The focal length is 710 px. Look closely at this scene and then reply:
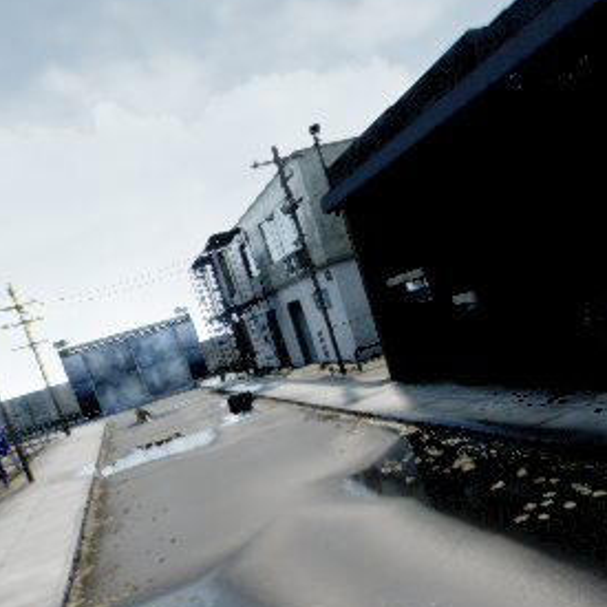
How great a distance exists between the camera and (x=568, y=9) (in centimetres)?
959

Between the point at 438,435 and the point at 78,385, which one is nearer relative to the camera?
the point at 438,435

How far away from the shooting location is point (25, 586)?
11948 mm

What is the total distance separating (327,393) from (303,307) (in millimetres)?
14794

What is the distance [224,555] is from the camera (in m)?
10.7

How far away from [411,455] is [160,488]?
791 cm

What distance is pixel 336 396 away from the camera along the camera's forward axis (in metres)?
24.5

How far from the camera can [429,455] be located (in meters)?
12.9

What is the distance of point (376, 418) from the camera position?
59.8 ft

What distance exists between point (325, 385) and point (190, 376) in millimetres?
38410

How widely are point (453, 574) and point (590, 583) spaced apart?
1.63 metres

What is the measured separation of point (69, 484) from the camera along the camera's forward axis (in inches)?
911

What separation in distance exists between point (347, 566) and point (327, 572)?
0.27m

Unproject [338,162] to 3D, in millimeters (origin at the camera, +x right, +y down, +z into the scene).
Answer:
(1204, -4053, 22493)

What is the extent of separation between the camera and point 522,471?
10139 mm

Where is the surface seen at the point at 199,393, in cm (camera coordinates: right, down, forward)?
(-726, 690, 5163)

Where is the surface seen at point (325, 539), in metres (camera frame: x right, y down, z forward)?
(0.33, 3.48, 9.90)

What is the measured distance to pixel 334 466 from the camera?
14479 millimetres

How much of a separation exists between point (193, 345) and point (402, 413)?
5071 cm
